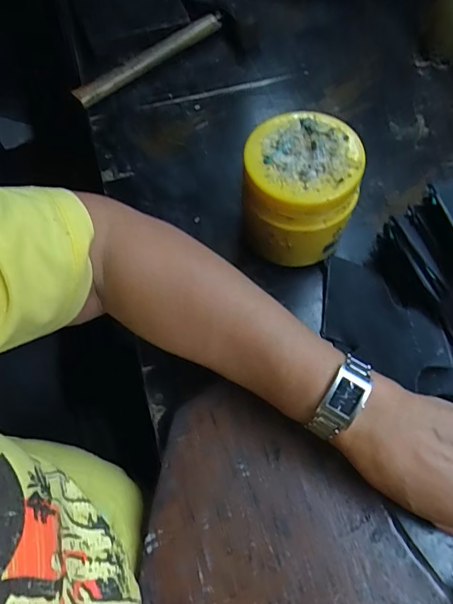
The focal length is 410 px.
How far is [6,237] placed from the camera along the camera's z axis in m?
0.21

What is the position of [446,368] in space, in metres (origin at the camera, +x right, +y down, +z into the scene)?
(0.164, 0.050, 0.307)

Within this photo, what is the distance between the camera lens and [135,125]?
47.7 centimetres

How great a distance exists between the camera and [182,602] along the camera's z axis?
262 millimetres

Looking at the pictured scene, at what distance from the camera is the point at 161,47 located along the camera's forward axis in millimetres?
501

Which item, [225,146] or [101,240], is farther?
[225,146]

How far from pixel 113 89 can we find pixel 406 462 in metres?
0.49

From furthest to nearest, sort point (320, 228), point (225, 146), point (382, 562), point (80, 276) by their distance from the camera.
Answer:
point (225, 146), point (320, 228), point (382, 562), point (80, 276)

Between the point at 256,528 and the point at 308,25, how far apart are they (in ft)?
1.83

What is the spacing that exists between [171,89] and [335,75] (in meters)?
0.20

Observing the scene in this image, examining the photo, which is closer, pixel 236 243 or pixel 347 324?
pixel 347 324

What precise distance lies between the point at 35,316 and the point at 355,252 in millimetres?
288

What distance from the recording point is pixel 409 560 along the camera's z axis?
26.9 centimetres

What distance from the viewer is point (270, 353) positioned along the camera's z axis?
9.89 inches

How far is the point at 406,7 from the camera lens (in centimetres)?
49.4

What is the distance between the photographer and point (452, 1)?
1.501ft

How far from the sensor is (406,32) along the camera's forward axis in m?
0.50

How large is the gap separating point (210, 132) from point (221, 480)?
0.36 meters

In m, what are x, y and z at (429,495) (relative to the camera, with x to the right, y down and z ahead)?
(0.116, 0.111, 0.236)

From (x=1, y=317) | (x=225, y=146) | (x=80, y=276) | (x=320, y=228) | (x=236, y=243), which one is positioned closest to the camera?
(x=1, y=317)

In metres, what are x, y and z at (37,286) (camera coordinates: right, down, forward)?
(-0.102, -0.009, 0.224)

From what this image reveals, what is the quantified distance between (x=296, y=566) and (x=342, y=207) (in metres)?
0.26

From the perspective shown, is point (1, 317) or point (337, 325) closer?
point (1, 317)
